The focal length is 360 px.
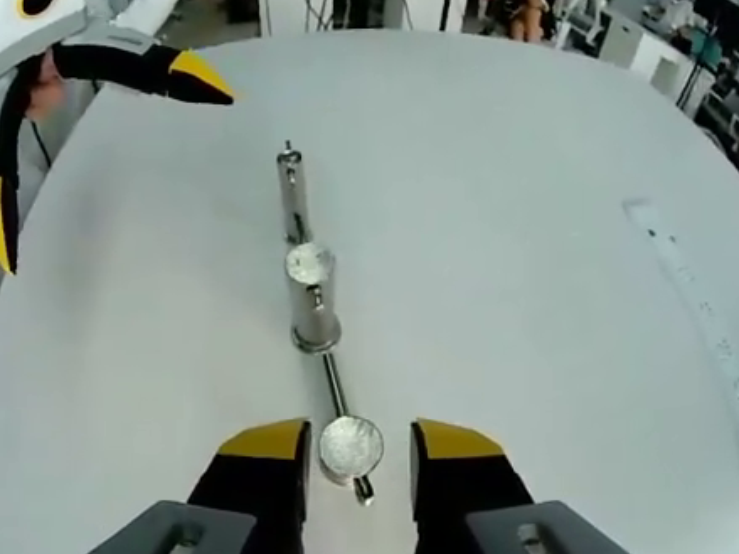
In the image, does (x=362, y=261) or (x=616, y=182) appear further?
(x=616, y=182)

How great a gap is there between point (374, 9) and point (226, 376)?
2332 millimetres

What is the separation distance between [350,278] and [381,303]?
24 mm

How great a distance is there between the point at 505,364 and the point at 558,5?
2.44 meters

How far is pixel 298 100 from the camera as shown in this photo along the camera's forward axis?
327mm

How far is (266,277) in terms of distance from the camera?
207mm

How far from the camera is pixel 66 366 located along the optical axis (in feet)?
0.51

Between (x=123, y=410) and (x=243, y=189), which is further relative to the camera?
(x=243, y=189)

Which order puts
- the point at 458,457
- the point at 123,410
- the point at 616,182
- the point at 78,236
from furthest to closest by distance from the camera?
the point at 616,182, the point at 78,236, the point at 123,410, the point at 458,457

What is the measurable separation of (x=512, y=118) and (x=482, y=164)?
0.11 meters

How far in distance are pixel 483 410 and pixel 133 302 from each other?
0.21 m

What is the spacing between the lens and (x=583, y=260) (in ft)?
0.78

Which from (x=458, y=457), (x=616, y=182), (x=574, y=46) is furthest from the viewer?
(x=574, y=46)

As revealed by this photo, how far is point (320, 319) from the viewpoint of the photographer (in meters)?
0.15

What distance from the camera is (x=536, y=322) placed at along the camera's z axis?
0.20m

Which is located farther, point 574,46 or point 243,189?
point 574,46

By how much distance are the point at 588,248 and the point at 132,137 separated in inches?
17.05

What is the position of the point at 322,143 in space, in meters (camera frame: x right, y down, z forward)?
(-0.038, -0.112, 0.284)

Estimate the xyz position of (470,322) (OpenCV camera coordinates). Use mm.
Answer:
(59, 26, 201)

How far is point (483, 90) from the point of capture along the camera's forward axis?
37.8cm

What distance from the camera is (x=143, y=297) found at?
190 mm

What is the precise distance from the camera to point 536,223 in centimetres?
25.3

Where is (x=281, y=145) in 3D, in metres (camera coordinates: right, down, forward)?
(-0.073, -0.111, 0.281)
